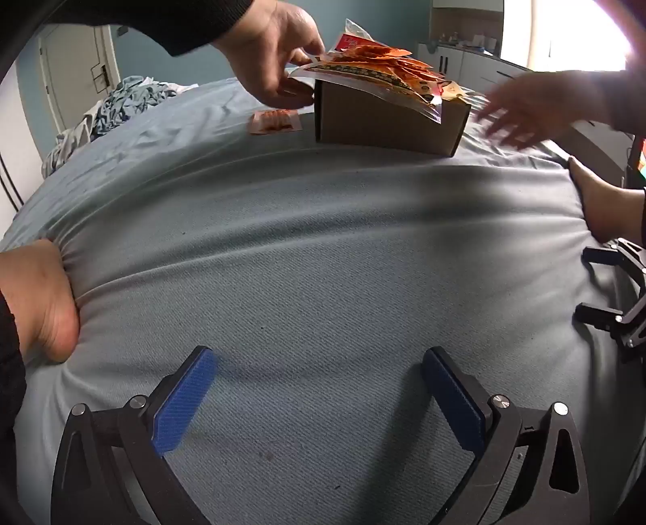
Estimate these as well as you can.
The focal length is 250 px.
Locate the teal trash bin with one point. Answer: teal trash bin not found
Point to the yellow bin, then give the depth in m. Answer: not in the image
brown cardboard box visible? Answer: yes
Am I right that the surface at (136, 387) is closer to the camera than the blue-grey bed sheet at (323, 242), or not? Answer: yes
